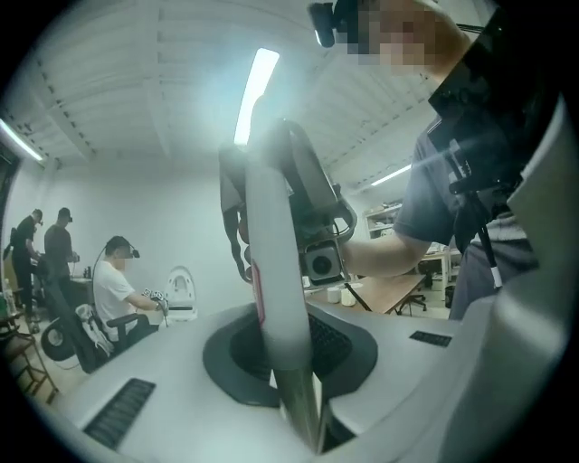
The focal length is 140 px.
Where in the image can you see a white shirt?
(112, 292)

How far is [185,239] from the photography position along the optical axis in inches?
67.84

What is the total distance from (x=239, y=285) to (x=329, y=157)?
3.064 metres

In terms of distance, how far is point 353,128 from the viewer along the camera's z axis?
6.266 ft

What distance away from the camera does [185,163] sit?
189.1 centimetres

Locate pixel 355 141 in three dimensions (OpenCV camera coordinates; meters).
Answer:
(1.340, -1.654, 2.224)

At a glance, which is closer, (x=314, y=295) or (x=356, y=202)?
(x=314, y=295)

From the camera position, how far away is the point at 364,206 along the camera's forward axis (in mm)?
3889

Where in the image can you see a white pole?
[277, 270]

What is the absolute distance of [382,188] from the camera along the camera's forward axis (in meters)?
3.741

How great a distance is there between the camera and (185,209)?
1.797 meters

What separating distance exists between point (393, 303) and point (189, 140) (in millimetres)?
3140

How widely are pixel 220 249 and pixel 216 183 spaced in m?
1.100

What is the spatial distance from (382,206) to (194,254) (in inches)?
173.66

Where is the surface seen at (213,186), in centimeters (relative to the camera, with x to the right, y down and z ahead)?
(-119.1, -66.2, 206.0)

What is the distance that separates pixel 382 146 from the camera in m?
2.238

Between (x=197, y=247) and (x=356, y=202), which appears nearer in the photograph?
(x=197, y=247)

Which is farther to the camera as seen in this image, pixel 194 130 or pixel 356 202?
pixel 356 202

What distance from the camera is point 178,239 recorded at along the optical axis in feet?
5.498
